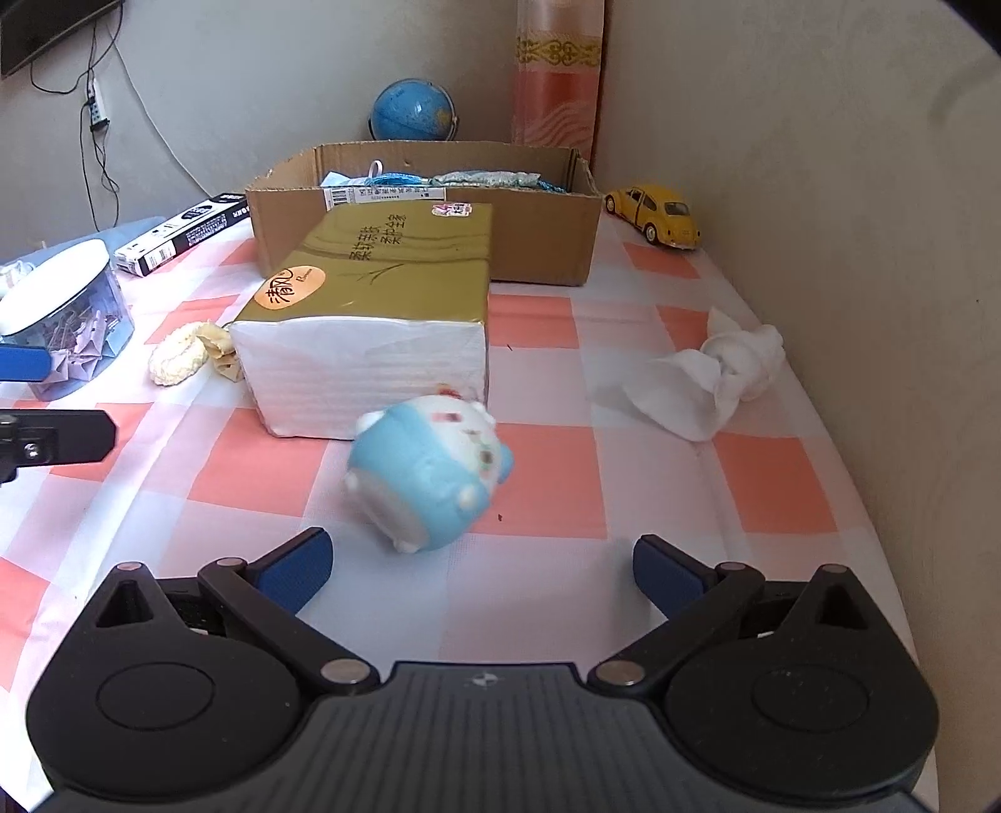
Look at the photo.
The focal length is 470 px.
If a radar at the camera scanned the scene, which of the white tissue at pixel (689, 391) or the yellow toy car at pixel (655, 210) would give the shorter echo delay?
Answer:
the white tissue
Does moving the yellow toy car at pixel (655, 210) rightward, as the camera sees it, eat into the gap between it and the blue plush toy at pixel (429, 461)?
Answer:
no
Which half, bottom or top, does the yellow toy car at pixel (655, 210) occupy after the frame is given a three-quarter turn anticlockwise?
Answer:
bottom
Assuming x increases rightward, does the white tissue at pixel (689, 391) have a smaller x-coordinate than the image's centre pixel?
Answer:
no
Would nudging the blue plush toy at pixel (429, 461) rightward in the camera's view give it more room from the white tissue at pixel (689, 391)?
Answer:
no
